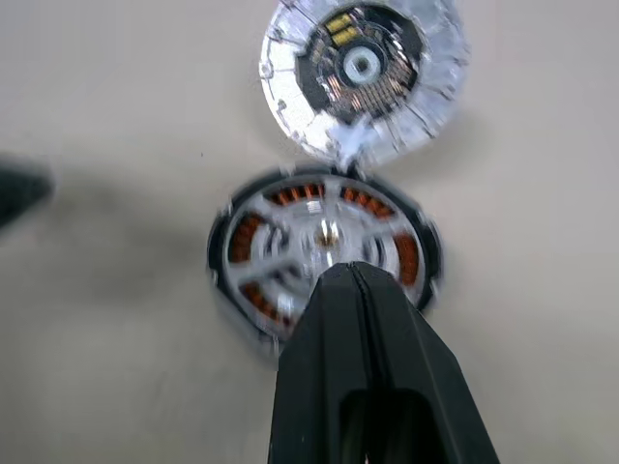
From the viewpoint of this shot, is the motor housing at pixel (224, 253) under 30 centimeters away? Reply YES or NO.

YES.

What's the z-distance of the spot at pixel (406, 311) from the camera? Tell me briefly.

Approximately 7.1 centimeters.

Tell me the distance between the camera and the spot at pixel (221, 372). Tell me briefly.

Approximately 14.3 centimeters.

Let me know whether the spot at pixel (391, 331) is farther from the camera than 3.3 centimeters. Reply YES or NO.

YES.

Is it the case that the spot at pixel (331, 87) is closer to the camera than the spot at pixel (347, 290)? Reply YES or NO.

NO.

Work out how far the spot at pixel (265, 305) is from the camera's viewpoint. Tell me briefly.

Roughly 14.1 centimeters from the viewpoint.

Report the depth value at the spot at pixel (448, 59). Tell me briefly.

Approximately 16.9 centimeters.

